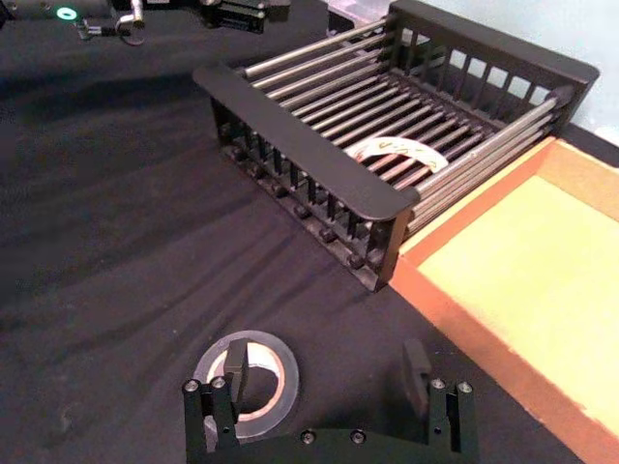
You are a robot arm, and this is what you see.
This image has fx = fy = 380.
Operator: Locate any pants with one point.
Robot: no pants in view
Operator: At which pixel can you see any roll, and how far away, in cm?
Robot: [273, 361], 23 cm
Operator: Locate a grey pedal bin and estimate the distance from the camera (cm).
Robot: no grey pedal bin in this image
